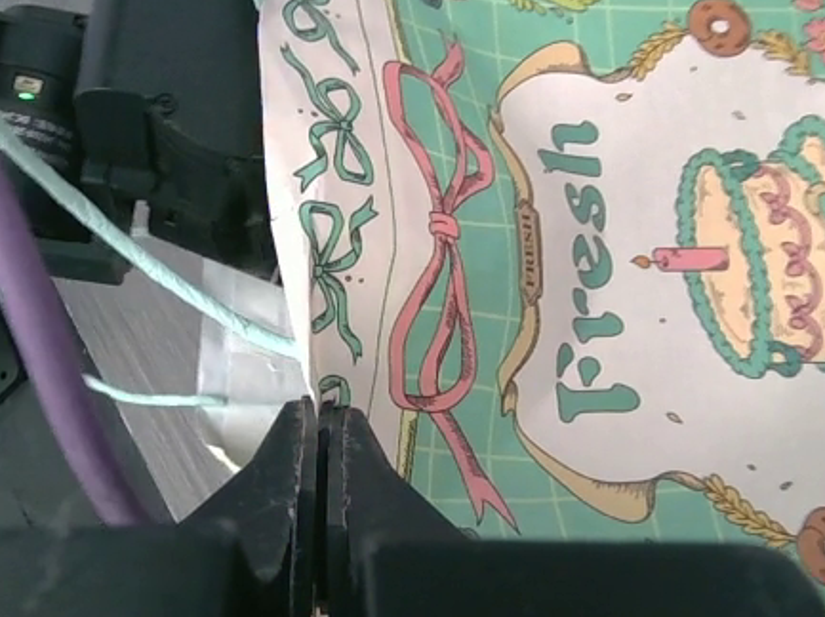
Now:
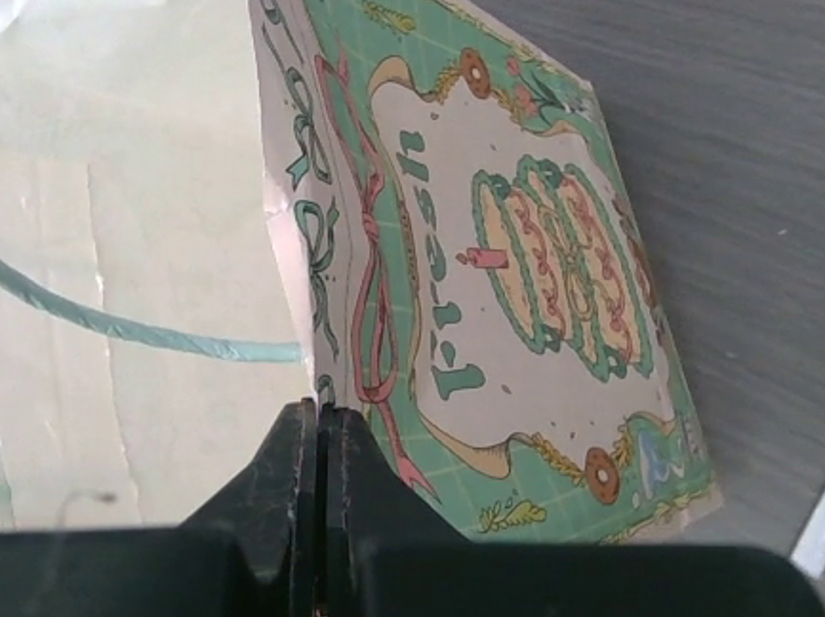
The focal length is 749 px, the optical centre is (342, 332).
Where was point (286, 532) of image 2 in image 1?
on the gripper
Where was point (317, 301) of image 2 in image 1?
moved
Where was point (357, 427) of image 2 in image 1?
on the gripper
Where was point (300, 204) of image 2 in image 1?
moved
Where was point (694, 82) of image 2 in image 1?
out of view
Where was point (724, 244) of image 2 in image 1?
out of view
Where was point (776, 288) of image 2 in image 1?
out of view
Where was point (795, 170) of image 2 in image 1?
out of view
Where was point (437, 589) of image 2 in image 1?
on the gripper
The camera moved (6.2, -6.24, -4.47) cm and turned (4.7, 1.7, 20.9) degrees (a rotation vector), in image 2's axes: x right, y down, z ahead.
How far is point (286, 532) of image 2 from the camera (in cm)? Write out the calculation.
In image 1: it moves with the camera, so can't triangulate
Depth ≈ 8.2 cm
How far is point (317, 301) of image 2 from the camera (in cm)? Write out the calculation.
In image 1: it moved, so can't triangulate
Depth ≈ 14.2 cm
